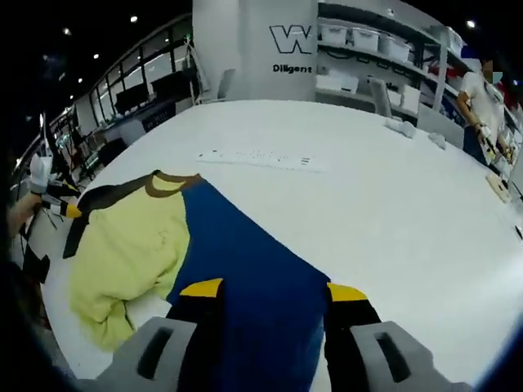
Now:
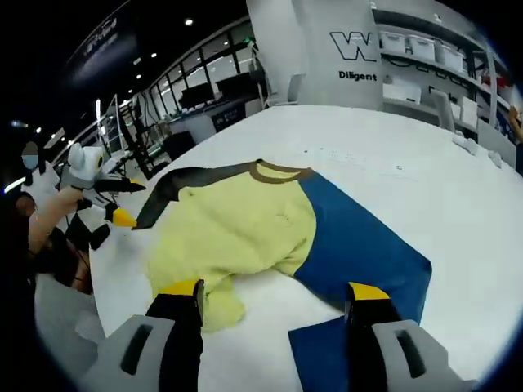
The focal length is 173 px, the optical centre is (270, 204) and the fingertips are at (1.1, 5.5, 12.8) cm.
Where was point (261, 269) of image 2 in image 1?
[138, 295]
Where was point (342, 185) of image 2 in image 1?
[231, 191]
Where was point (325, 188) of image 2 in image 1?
[207, 196]
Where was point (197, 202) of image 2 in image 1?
[100, 225]
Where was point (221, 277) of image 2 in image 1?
[109, 304]
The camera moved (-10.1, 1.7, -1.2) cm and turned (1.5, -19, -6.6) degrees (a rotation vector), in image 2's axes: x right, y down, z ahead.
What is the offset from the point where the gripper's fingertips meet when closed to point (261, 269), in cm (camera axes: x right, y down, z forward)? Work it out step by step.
In image 1: (138, 295)
Lens distortion: too large to triangulate
Depth by eye ~ 18.8 cm
Right of the camera ~ -1.0 cm
Down from the camera ~ 7.6 cm
From the fingertips = (right, down, depth) - fingertips = (-1.0, 7.6, 18.8) - (1.1, 5.5, 12.8) = (-2.1, 2.1, 6.0) cm
If I closed now, would that point be between the fingertips? no
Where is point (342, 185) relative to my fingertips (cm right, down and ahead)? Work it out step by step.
In image 1: (231, 191)
Lens distortion: too large to triangulate
Depth by eye ~ 28.6 cm
Right of the camera ~ 12.7 cm
Down from the camera ~ -3.3 cm
From the fingertips = (right, down, depth) - fingertips = (12.7, -3.3, 28.6) - (1.1, 5.5, 12.8) = (11.6, -8.8, 15.8) cm
If I closed now, would that point be between the fingertips? no
